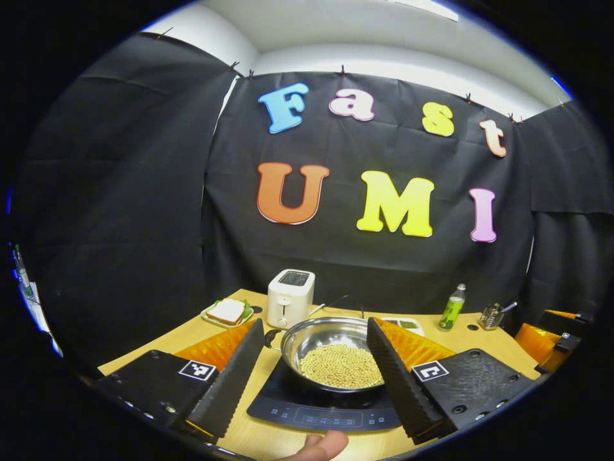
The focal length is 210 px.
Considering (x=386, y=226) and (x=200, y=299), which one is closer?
(x=386, y=226)

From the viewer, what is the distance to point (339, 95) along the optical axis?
0.900m

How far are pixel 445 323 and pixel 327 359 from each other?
1.629ft

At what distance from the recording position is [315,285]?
91.0cm

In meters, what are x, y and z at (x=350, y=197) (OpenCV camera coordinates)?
(0.197, -0.170, 0.901)

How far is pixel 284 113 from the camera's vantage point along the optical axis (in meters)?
0.941

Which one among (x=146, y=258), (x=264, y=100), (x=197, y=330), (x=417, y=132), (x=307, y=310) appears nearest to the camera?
(x=197, y=330)

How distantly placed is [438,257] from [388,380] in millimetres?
950

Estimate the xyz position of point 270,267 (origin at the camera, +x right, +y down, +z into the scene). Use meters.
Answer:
(-0.172, 0.199, 0.940)

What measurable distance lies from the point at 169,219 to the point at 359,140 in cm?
101.2

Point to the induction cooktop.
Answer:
(323, 410)

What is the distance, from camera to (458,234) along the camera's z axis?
2.654 ft

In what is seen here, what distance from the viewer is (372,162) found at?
35.00 inches

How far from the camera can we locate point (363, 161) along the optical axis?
0.895m

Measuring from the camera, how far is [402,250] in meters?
0.860

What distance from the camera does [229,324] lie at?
1.674 feet

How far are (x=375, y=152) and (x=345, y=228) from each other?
1.478 ft

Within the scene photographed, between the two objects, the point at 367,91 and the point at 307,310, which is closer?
the point at 307,310
